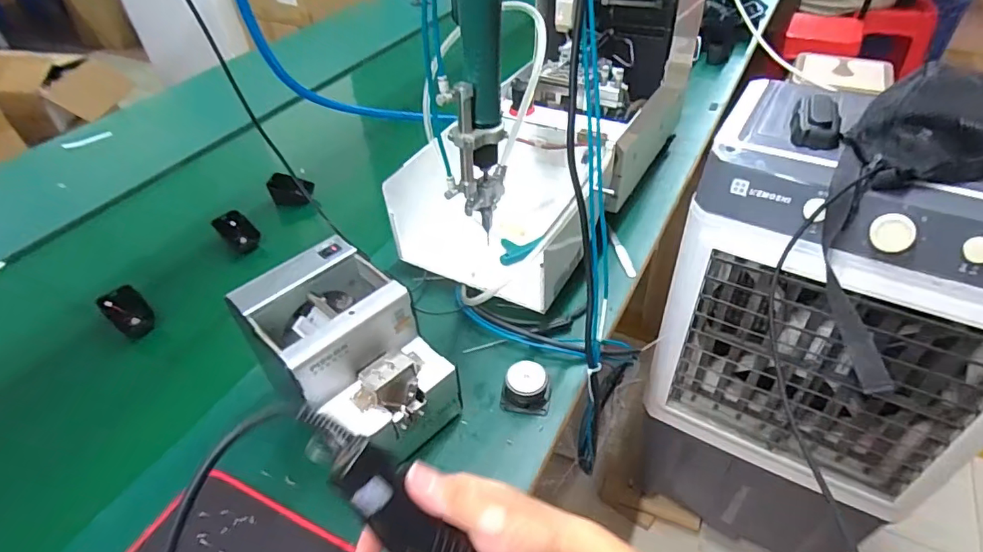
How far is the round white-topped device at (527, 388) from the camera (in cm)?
56.5
